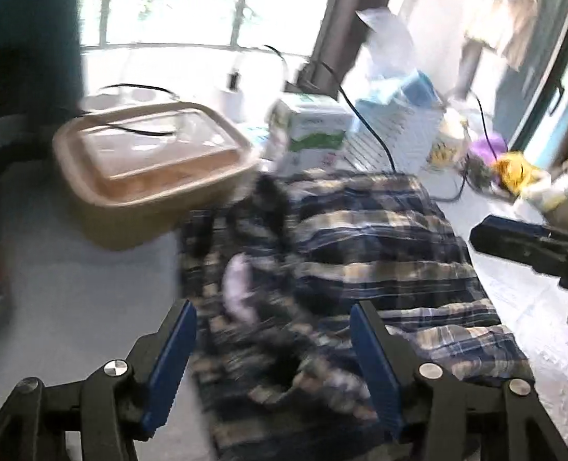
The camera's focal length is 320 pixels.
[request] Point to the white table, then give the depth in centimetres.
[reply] (84,298), 19.4 centimetres
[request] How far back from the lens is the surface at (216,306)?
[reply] 21.1 centimetres
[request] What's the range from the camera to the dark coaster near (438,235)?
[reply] There isn't a dark coaster in this view.
